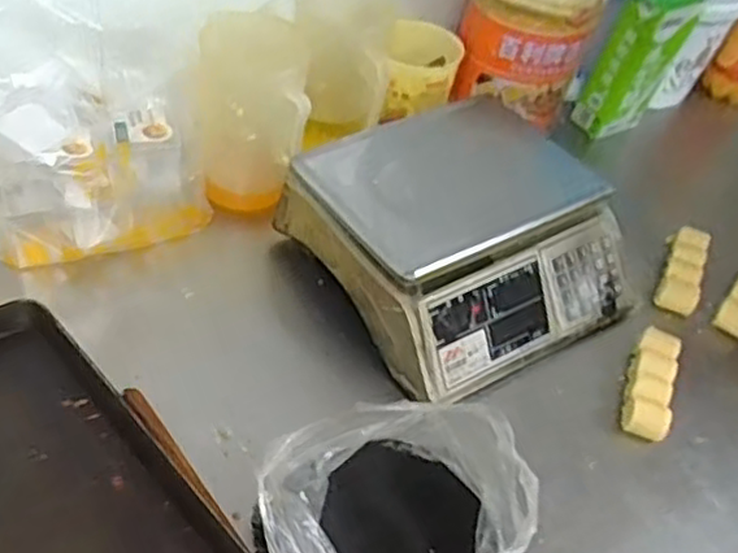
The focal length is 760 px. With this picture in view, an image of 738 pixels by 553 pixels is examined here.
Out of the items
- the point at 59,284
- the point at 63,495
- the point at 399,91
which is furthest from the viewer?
the point at 399,91

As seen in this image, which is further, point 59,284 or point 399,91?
point 399,91

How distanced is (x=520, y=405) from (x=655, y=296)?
321 millimetres

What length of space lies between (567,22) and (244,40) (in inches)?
16.61

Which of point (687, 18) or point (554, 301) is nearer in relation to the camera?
point (554, 301)

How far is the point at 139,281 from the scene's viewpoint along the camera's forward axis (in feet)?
3.077

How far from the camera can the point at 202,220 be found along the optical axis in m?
1.007

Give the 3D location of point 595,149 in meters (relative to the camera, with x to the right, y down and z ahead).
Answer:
(0.336, -0.180, 1.330)

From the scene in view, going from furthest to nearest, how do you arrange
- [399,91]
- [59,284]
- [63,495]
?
[399,91], [59,284], [63,495]

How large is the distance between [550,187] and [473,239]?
11.4 centimetres

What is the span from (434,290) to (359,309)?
0.090 meters

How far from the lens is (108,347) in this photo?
2.800 ft

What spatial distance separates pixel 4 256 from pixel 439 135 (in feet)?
1.746

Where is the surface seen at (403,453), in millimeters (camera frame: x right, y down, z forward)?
(32, 181, 763)

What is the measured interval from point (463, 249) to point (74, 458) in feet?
1.588

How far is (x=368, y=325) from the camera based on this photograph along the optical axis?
88.0cm

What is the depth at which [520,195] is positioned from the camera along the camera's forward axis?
3.032 ft

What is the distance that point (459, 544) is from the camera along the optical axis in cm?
69.6

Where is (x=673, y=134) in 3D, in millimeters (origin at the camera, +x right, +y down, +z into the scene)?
(477, -212, 1420)

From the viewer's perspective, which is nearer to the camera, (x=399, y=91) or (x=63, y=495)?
(x=63, y=495)

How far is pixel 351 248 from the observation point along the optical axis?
0.871 meters

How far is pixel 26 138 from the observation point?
79.6 centimetres

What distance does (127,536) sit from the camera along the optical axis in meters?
0.561
